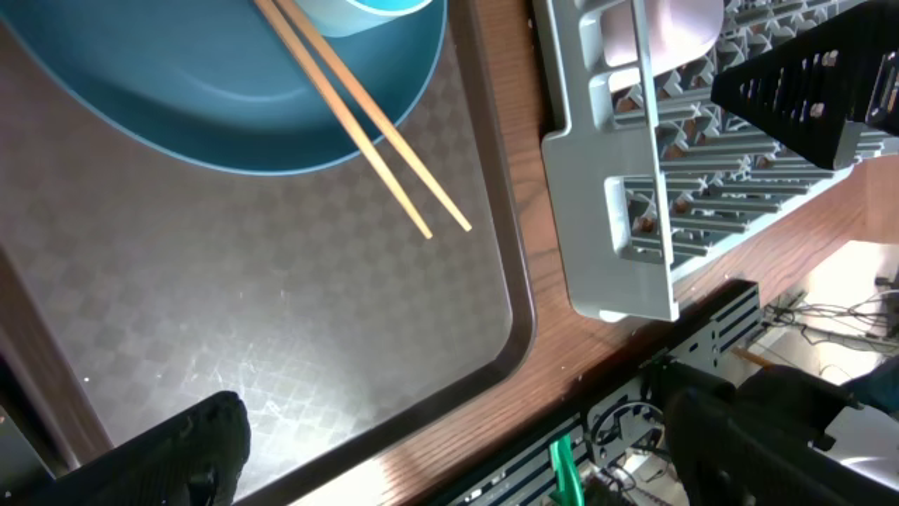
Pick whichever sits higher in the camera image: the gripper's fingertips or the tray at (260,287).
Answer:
In the camera image, the tray at (260,287) appears higher than the gripper's fingertips.
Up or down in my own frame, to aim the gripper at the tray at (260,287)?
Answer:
The gripper should go down.
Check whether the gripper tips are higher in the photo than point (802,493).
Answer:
Yes.
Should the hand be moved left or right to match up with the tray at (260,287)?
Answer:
Left.
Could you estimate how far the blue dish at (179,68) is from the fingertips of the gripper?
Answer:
Roughly 23.9 centimeters.
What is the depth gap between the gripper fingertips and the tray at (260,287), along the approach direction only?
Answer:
That'd be 16.6 centimeters.
